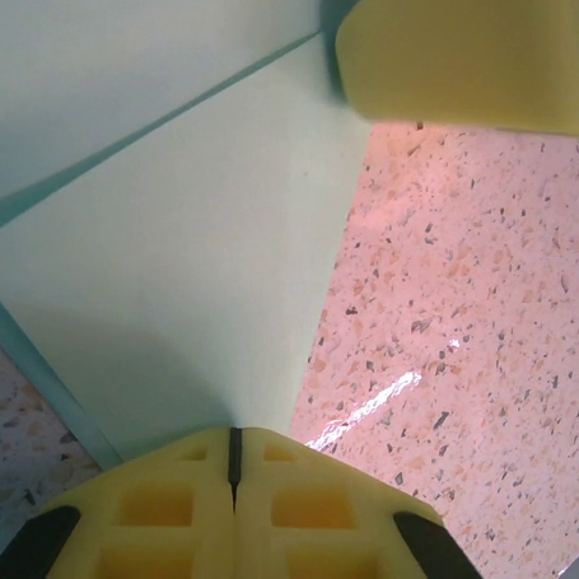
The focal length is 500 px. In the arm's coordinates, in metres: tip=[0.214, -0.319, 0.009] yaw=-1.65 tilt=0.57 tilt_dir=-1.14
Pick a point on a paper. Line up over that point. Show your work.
Paper: pixel (167, 261)
Spot straight below the gripper: (230, 449)
Gap right in the picture ≈ -0.012 m
Gap up in the picture ≈ 0.038 m
Picture right, in the arm's axes = (cos(yaw), sin(yaw)) = (cos(-1.65), sin(-1.65)) = (-0.079, -0.997)
Picture up, in the arm's axes = (-sin(yaw), cos(yaw)) = (0.997, -0.079)
Move = gap right × picture right + gap up × picture up = -0.012 × (-0.079, -0.997) + 0.038 × (0.997, -0.079) = (0.039, 0.009) m
New position = tip + move = (0.214, -0.319) + (0.039, 0.009) = (0.253, -0.310) m
Length of the move = √(0.039² + 0.009²) = 0.040 m
Lined up to begin with (within 0.02 m)? 0.040 ≥ 0.02, so no
